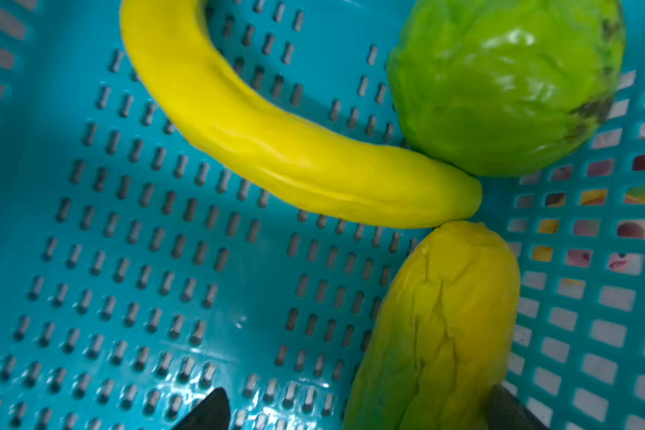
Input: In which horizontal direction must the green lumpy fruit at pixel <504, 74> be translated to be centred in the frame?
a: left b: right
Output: a: left
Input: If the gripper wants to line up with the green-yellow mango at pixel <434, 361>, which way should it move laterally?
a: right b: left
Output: a: right
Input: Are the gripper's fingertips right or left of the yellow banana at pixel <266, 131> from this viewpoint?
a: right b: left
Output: a: right
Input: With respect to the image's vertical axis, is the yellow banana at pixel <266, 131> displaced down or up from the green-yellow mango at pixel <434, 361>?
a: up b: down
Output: a: up
